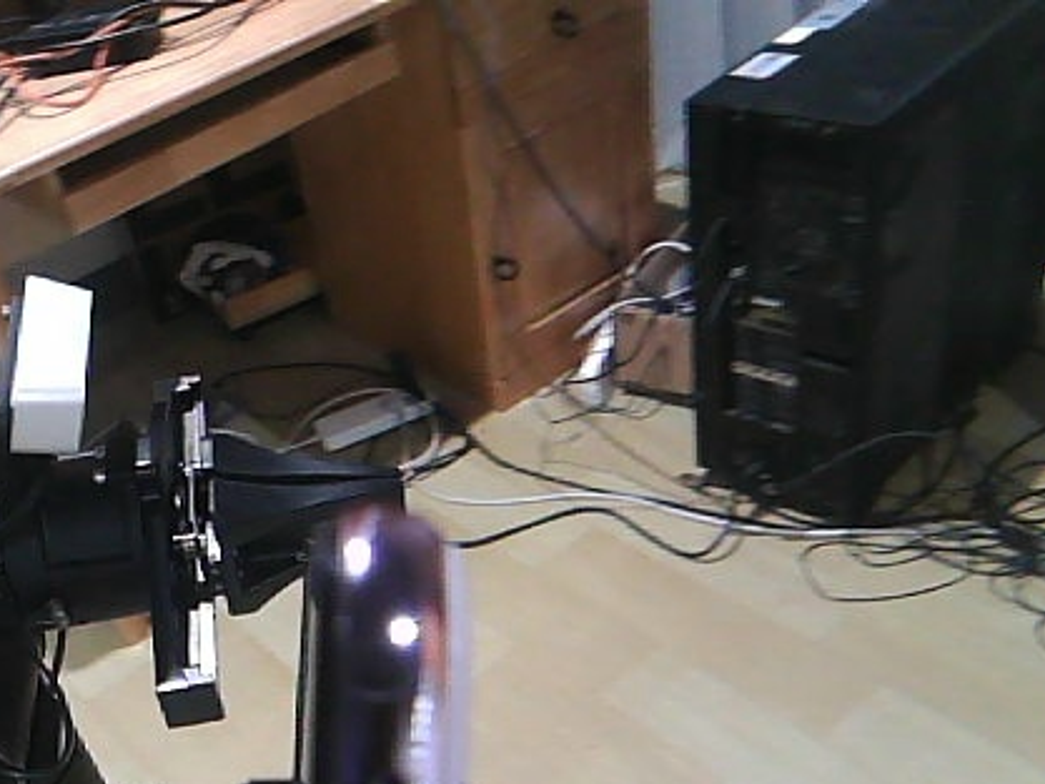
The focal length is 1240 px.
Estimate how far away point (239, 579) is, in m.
0.44
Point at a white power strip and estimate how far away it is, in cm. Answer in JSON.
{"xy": [377, 414], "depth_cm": 216.1}
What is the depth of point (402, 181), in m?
2.03
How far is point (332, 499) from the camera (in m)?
0.44
